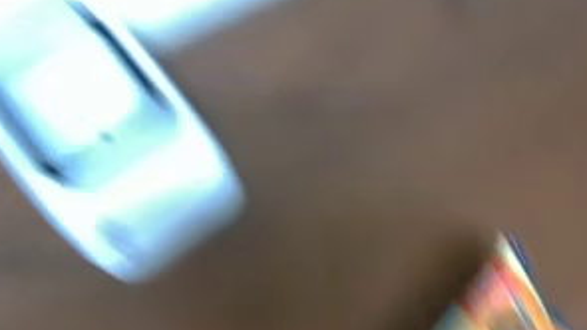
Would the white barcode scanner at (86,120) turn out narrow enough for fingers spreading to 20 cm?
A) No
B) Yes
B
Identify the direction, left or right, in which the white barcode scanner at (86,120) must move to be horizontally centred in the picture.
A) left
B) right
B
